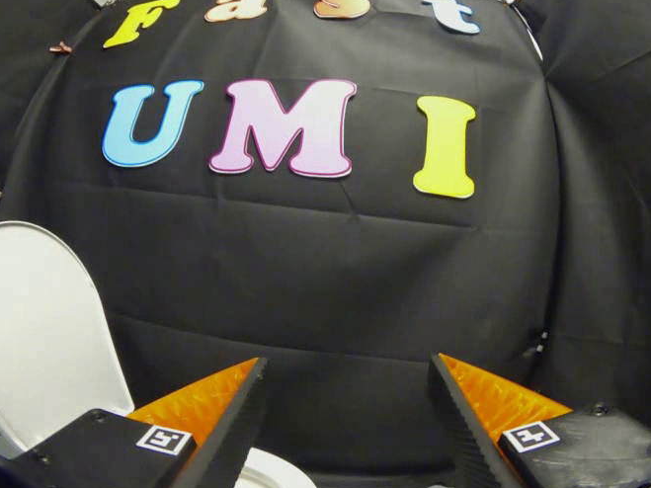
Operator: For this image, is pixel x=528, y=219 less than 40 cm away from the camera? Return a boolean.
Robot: false
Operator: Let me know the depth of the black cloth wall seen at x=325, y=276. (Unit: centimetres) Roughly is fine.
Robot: about 72 cm
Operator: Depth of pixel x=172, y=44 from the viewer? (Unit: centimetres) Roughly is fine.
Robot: about 88 cm
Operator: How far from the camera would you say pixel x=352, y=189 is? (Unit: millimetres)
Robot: about 759 mm
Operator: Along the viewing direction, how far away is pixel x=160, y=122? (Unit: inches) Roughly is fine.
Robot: about 33 in
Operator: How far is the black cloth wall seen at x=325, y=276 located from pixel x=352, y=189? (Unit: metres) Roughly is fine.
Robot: about 0.24 m
